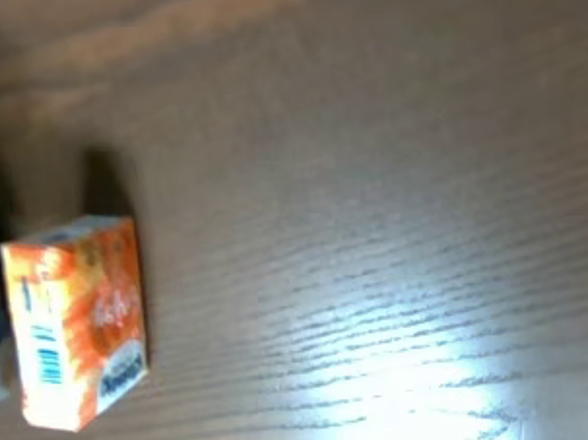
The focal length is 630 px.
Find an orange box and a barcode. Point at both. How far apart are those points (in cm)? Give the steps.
Orange box: at (72, 264), depth ≈ 22.9 cm
Barcode: at (41, 332), depth ≈ 23.1 cm
Difference across the image ≈ 2.8 cm
Depth difference = 23.1 - 22.9 = 0.2 cm
Total distance = √(difference across the image² + depth difference²) = √(2.8² + 0.2²) = 2.8 cm
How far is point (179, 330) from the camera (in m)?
0.278
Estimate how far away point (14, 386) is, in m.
0.308
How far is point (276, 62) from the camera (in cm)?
23.6
